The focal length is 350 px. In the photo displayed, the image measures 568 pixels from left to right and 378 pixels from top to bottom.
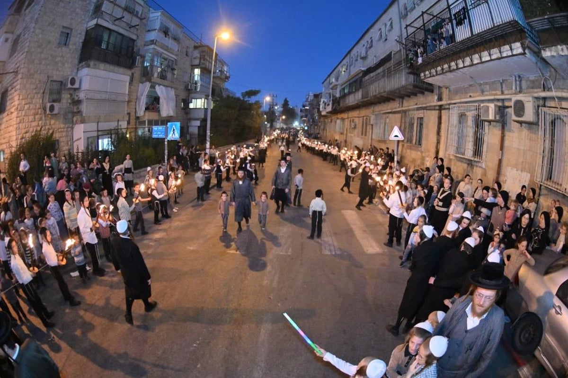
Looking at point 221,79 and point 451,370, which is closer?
point 451,370

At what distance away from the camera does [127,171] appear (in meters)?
14.6

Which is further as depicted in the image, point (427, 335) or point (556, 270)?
point (556, 270)

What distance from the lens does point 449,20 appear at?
12.7 meters

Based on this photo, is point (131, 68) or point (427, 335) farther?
point (131, 68)

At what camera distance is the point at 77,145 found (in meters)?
18.7

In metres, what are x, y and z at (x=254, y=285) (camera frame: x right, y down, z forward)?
(-0.58, 1.87, 6.82)

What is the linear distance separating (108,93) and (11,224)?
56.1ft

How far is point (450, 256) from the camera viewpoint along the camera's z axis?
15.9 ft

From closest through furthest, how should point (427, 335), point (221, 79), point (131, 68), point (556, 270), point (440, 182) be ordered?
point (427, 335)
point (556, 270)
point (440, 182)
point (131, 68)
point (221, 79)

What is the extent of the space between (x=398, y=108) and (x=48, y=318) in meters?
20.4

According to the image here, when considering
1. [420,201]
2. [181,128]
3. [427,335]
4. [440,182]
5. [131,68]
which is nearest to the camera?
[427,335]

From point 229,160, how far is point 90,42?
10.2 meters

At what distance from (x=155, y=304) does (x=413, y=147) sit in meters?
16.2

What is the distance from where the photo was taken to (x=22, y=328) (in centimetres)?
537

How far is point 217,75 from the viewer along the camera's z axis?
41219 mm

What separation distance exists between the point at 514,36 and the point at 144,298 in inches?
399

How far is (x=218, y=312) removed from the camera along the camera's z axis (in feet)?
19.0

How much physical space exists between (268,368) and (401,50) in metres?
18.8

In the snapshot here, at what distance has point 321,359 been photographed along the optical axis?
4.77 meters

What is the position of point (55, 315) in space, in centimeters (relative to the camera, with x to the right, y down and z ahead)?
(-369, 205, 567)

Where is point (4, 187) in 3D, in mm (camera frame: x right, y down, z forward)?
(-8334, -56, 10445)

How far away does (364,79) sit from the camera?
29.0 m
